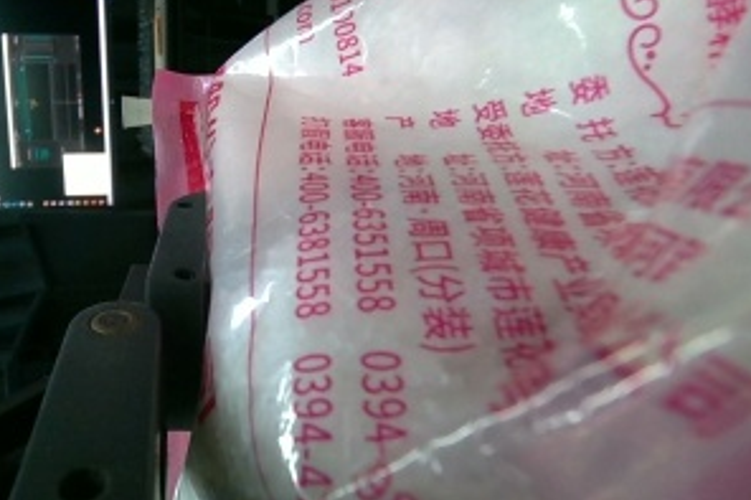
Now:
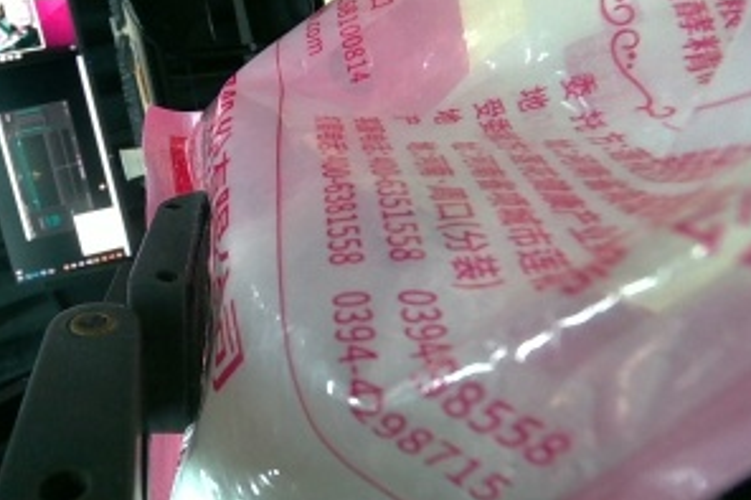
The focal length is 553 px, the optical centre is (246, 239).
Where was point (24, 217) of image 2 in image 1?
[13, 144]
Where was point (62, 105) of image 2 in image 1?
[73, 39]
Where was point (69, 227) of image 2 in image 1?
[57, 164]
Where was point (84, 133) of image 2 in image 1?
[91, 73]
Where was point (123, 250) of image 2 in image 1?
[105, 198]
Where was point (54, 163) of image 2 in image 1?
[54, 97]
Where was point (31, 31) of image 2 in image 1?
out of view
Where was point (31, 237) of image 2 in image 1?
[16, 166]
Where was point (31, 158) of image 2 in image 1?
[32, 86]
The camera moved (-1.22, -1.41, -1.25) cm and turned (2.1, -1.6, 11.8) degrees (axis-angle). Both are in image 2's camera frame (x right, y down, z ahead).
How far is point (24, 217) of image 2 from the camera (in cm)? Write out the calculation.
Match in image 1: (13, 144)
Lens distortion: small
With the camera's turn undone = (13, 144) rotated by (-2.1, 1.6, -11.8) degrees = (20, 213)
Shift in x = 20 - 24 = -4 px, too small to triangulate
Depth ≈ 212.4 cm
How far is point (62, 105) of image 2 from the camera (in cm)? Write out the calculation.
Match in image 1: (73, 39)
Lens distortion: small
With the camera's turn undone = (73, 39) rotated by (-2.1, 1.6, -11.8) degrees = (57, 100)
Shift in x = 57 - 62 = -5 px, too small to triangulate
Depth ≈ 207.5 cm
